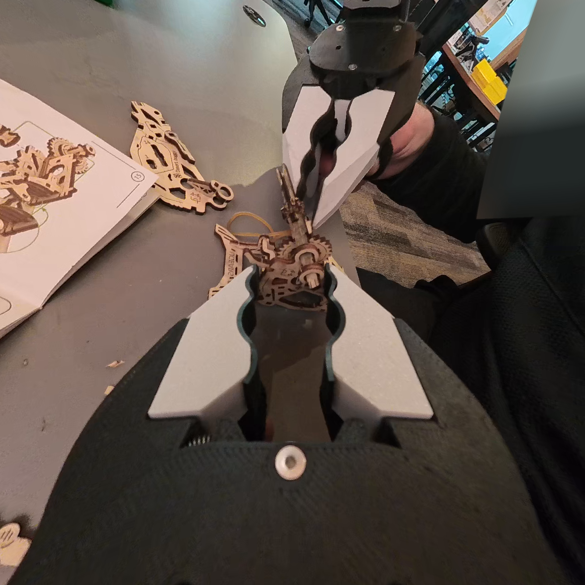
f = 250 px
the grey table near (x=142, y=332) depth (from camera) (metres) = 0.13
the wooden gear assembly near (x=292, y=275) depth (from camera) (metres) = 0.14
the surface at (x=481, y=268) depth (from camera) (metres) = 2.45
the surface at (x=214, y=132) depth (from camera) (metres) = 0.21
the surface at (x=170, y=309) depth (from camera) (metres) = 0.14
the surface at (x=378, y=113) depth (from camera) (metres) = 0.16
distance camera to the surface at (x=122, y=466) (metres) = 0.05
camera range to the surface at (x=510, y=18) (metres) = 3.22
